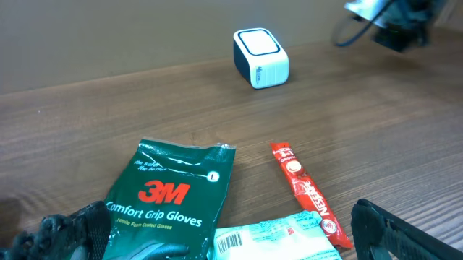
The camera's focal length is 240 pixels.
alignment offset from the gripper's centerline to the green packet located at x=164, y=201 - Left by 73 millimeters / down by 108 millimeters
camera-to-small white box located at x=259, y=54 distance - 466 millimeters
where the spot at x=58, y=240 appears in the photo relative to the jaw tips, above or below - Below
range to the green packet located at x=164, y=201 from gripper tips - 179 millimeters
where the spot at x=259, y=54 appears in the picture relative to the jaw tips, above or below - Above
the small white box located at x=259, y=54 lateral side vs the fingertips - Right
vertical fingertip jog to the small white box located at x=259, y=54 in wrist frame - Up by 3 millimeters
